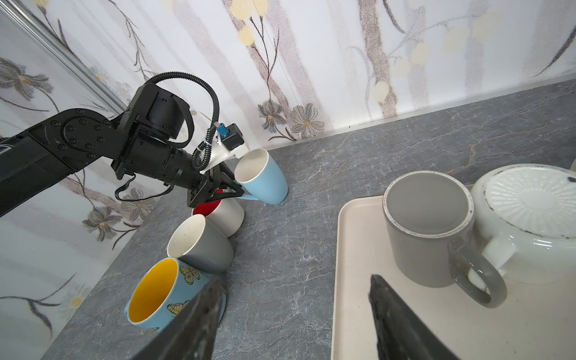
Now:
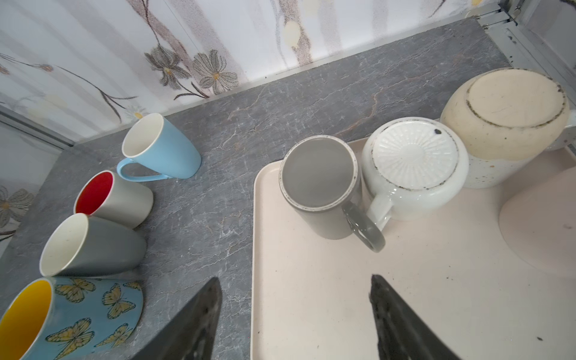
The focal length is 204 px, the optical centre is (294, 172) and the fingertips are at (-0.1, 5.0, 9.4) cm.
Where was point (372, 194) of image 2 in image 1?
[483, 239]
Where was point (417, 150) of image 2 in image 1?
[545, 197]
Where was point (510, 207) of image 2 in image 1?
out of view
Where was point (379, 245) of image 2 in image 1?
[499, 296]
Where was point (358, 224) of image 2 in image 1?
[472, 264]
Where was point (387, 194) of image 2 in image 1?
[508, 238]
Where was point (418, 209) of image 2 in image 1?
[551, 264]
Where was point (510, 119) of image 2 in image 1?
out of view
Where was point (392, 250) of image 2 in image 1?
[509, 315]
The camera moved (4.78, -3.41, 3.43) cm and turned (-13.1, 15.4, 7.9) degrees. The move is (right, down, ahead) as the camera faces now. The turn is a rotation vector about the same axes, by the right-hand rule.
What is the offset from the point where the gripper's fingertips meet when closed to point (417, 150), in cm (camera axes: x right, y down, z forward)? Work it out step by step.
In image 1: (545, 197)
Lens distortion: small, but non-square pixels can throw off triangulation
Depth by eye ≈ 19.5 cm
Right of the camera = (x − centre x) × depth ÷ focal length = (417 − 294) × 19.5 ÷ 204 = 11.8 cm
Down from the camera = (y − centre y) × depth ÷ focal length = (150 − 172) × 19.5 ÷ 204 = -2.1 cm
Offset = (right, down, depth) − fingertips = (11.8, -2.1, 19.5) − (-0.1, 5.0, 9.4) = (11.9, -7.1, 10.1) cm
Between the fingers? no
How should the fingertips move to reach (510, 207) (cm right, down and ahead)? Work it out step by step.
In image 1: out of view, so can't triangulate
Depth by eye ≈ 21.2 cm
Right of the camera ≈ 22.5 cm
Down from the camera ≈ 3.4 cm
Offset = (right, down, depth) − fingertips = (22.5, 3.4, 21.2) − (-0.1, 5.0, 9.4) = (22.6, -1.6, 11.8) cm
Between the fingers? no
